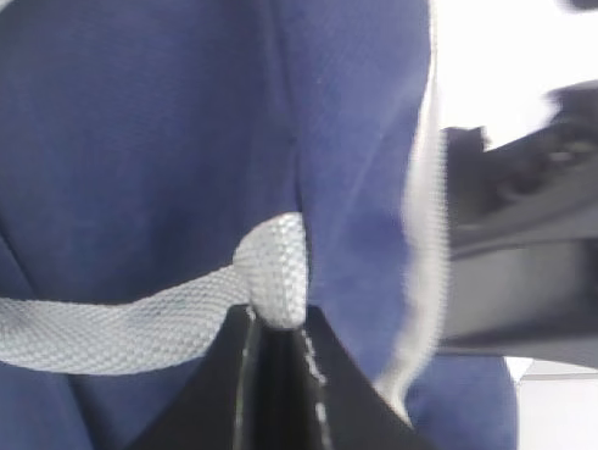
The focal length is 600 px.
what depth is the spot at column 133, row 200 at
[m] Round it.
0.14m.

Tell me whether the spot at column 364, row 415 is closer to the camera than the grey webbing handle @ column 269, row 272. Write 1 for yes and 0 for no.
1

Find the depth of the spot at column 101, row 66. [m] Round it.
0.13m.

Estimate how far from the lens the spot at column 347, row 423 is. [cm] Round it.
8cm.

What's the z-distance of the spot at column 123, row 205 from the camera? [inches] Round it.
5in.

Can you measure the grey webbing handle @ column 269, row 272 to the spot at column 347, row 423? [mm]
35mm.

